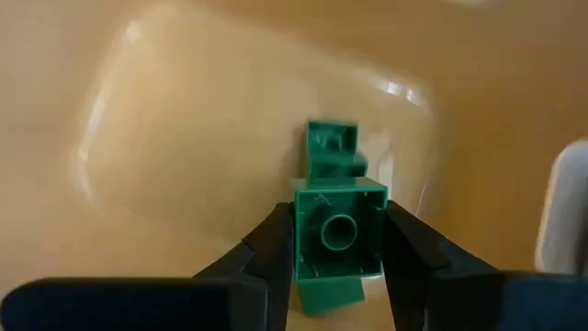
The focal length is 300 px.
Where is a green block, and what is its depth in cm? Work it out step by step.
Location: (325, 294)
Edge pixels: (301, 299), (363, 293)
Size in pixels = √((363 - 301)² + (299 - 293)²) = 62 px
Actual size ≈ 3.3 cm
Distance from the camera = focal length · actual size / size in pixels = 300 · 3.3 / 62 = 16.0 cm
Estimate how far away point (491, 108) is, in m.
0.18
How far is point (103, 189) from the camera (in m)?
0.19
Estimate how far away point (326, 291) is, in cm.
15.4
